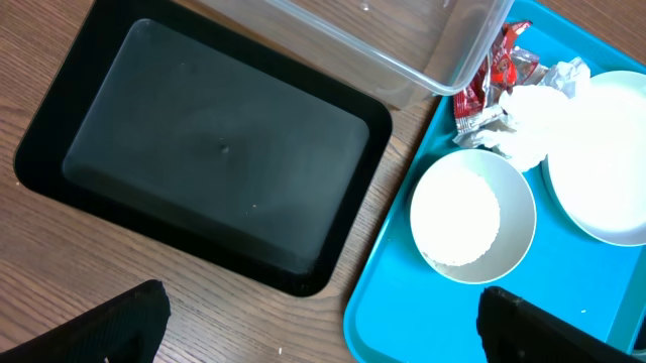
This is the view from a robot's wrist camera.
Operator: so is the white plate near 596,162 left of the tool tip or what
Options: No | Yes
Robot: No
Operator: How far in front of the end effector tip, along its axis, is the small pale ceramic bowl near 480,161?
Options: 0.217 m | 0.891 m | 0.348 m | 0.557 m
Robot: 0.217 m
Operator: Sideways distance, fingertips to the teal tray near 579,276?
Options: 0.279 m to the right | 0.279 m to the left
Robot: 0.279 m to the right
Operator: So is the small pale ceramic bowl near 480,161 left of the fingers, or right of them?
Options: right | left
Robot: right
Operator: I need the approach-axis distance from the fingertips to the white plate near 596,162.
Options: 0.263 m | 1.146 m | 2.389 m | 0.549 m
Robot: 0.263 m
